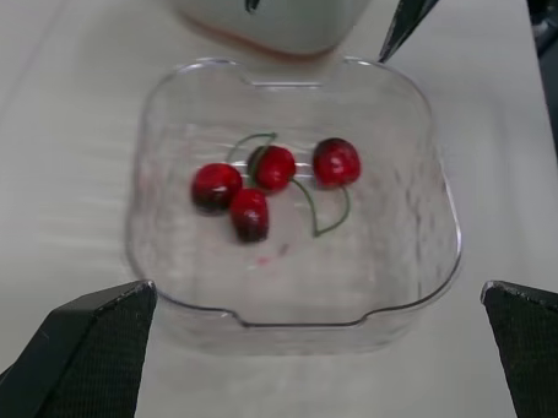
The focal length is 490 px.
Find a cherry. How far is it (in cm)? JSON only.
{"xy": [216, 184], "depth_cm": 28.4}
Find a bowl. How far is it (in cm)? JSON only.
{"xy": [346, 291], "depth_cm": 28.2}
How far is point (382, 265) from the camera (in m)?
0.291
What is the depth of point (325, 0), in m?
0.317
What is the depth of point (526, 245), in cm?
30.3
